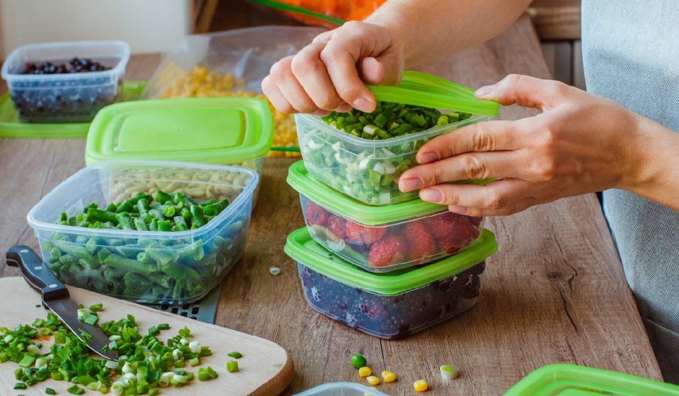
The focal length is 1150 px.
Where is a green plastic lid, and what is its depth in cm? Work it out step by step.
Location: (384, 280)
Opposite edges: (288, 255), (490, 255)
Apparent span = 490 − 288 = 202 px
Physical span ≈ 15.4 cm
Depth = focal length × physical span ÷ apparent span = 1150 × 15.4 ÷ 202 = 87.7 cm
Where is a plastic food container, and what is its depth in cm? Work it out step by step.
Location: (160, 251)
Opposite edges: (38, 238), (248, 224)
Apparent span = √((248 − 38)² + (238 − 224)²) = 210 px
Physical span ≈ 17.0 cm
Depth = focal length × physical span ÷ apparent span = 1150 × 17.0 ÷ 210 = 93.1 cm
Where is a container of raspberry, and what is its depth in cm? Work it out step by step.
Location: (389, 290)
Opposite edges: (302, 284), (479, 290)
Apparent span = √((479 − 302)² + (290 − 284)²) = 177 px
Physical span ≈ 13.6 cm
Depth = focal length × physical span ÷ apparent span = 1150 × 13.6 ÷ 177 = 88.4 cm
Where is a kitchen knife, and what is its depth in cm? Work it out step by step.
Location: (57, 297)
Opposite edges: (12, 248), (113, 359)
Apparent span = √((113 − 12)² + (359 − 248)²) = 150 px
Physical span ≈ 11.8 cm
Depth = focal length × physical span ÷ apparent span = 1150 × 11.8 ÷ 150 = 90.5 cm
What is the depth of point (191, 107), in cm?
116.3
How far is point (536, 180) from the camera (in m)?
0.85
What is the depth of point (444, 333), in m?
0.89
